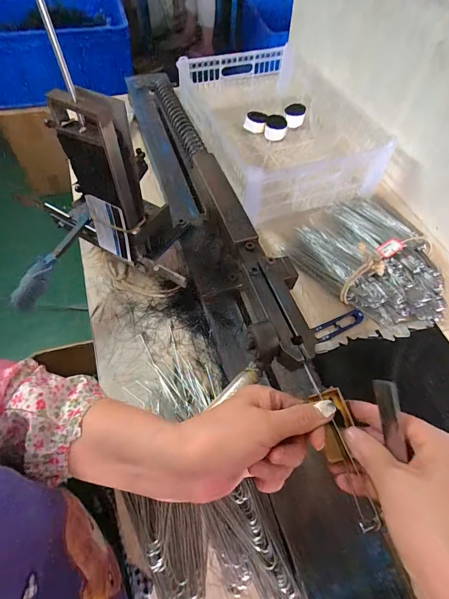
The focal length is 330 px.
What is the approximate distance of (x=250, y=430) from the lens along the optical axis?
0.232 metres

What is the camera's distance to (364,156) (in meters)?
0.528

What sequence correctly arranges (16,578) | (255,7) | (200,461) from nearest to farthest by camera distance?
(16,578)
(200,461)
(255,7)

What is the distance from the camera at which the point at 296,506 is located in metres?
0.336

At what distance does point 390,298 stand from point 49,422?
1.465 feet

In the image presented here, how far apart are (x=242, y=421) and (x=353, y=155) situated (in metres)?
0.473

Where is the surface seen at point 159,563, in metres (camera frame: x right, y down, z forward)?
(-0.063, 0.257, 0.317)

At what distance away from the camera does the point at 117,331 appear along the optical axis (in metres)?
0.469

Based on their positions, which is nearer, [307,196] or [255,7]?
[307,196]

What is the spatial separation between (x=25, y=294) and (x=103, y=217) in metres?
0.142

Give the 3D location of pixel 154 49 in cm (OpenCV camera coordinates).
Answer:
(-43.2, -153.5, 199.9)

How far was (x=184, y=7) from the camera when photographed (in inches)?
61.28

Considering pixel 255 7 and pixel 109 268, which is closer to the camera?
pixel 109 268

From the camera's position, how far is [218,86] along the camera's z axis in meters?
0.703

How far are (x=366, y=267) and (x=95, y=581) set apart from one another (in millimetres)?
468

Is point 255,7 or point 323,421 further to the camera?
point 255,7

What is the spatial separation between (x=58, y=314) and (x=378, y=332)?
3.959 ft

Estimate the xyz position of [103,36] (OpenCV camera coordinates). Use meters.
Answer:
(-0.480, -1.046, 1.297)

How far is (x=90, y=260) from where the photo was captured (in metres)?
0.534

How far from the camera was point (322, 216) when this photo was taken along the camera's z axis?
23.58 inches

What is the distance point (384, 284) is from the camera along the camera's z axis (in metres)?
0.479

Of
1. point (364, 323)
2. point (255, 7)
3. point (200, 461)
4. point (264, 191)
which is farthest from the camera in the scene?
point (255, 7)

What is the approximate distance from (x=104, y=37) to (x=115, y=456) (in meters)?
1.625
